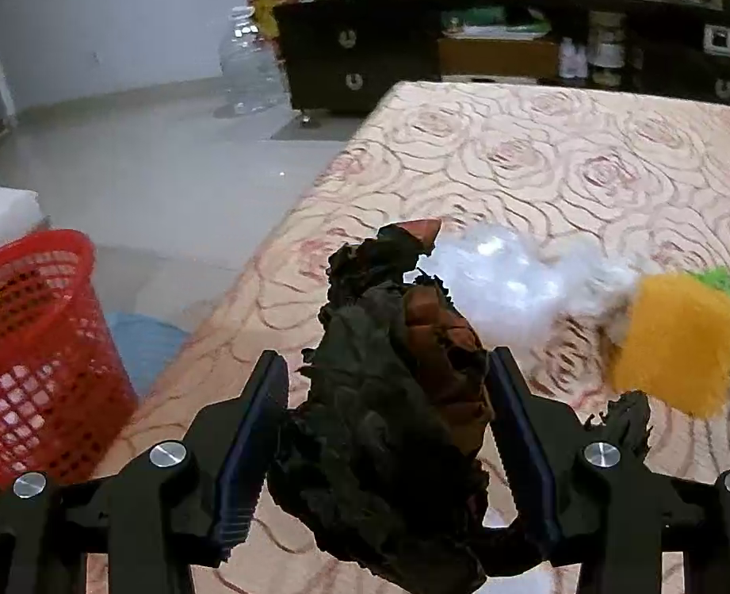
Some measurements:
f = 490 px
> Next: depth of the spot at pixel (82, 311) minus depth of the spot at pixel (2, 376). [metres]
0.06
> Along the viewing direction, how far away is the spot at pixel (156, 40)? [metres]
2.04
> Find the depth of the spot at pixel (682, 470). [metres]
0.19
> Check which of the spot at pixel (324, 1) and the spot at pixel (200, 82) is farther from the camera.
spot at pixel (200, 82)
